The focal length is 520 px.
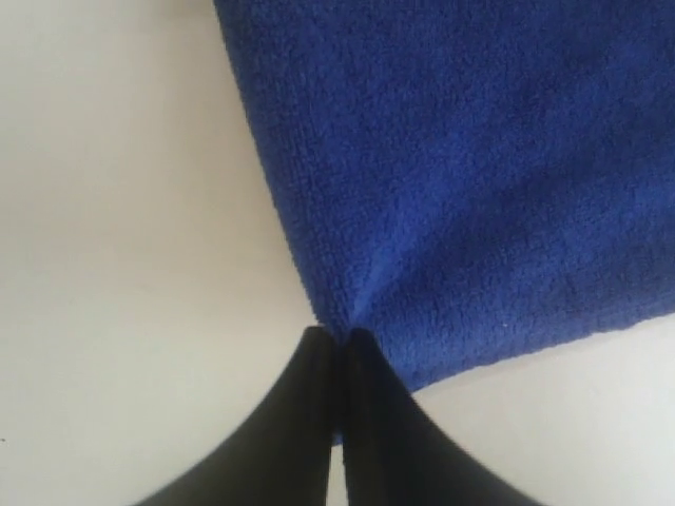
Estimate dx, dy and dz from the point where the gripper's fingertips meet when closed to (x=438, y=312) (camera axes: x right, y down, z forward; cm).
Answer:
(3.2, -0.7, 3.8)

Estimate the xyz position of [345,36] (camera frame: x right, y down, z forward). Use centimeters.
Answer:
(0.3, -5.9, 15.8)

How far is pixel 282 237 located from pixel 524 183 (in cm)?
8.0

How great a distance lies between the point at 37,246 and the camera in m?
0.158

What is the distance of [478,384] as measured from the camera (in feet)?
0.589

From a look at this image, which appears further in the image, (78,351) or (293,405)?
(78,351)

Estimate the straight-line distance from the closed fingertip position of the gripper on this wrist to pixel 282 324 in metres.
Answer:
0.053

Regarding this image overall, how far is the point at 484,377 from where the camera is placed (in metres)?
0.180

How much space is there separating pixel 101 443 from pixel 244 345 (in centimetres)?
5.4

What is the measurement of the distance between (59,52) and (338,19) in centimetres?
8.3

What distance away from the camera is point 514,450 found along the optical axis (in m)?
0.183

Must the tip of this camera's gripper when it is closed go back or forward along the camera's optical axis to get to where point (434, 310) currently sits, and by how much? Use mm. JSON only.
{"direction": "forward", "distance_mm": 38}

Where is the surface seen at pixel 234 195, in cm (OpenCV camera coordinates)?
(-3.2, -1.1, 16.5)

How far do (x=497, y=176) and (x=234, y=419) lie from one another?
0.382 ft

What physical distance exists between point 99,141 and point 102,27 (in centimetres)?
3.4

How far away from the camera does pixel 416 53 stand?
6.40 inches

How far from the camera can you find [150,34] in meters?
0.158

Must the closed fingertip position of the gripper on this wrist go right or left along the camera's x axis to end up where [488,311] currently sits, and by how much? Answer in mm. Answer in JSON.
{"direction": "right", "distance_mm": 48}

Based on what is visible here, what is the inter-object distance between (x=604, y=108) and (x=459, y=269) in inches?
2.92

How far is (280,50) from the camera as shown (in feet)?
0.502

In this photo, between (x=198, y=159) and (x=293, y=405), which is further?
(x=198, y=159)

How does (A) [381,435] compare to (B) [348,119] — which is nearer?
(A) [381,435]

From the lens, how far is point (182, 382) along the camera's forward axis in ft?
0.552

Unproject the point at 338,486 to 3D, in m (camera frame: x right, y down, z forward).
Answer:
(0.001, 0.086, 0.176)

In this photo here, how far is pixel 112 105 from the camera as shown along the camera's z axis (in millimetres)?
158
